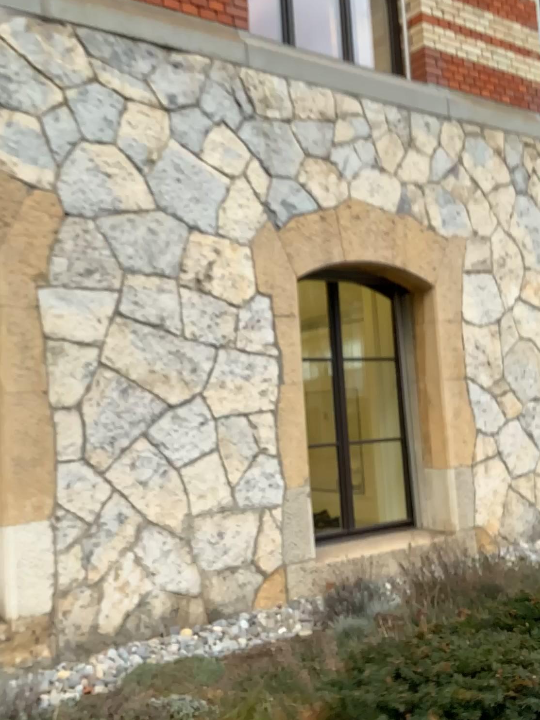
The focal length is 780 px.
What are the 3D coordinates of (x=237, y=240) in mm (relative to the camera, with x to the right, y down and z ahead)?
(-201, -750, 4861)

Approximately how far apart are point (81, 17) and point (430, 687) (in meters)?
4.07

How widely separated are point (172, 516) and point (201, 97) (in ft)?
8.32

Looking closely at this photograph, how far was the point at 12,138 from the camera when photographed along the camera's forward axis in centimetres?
405

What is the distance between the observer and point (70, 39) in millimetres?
4280

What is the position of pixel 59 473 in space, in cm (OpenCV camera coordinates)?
(-111, 59, 410)

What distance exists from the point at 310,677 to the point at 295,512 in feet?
11.2

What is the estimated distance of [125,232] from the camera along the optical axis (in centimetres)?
438

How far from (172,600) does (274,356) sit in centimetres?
158

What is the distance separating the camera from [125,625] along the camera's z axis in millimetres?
4159

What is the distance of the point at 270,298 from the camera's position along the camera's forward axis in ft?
16.3

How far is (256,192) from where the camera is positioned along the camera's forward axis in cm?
497

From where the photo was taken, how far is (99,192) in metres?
4.32

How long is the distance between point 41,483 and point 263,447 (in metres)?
1.43

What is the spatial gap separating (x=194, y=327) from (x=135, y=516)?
44.8 inches

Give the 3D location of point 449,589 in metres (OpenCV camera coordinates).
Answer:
(0.91, 1.16, 4.01)

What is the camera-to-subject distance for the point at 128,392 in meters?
4.33

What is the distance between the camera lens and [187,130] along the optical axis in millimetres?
4699
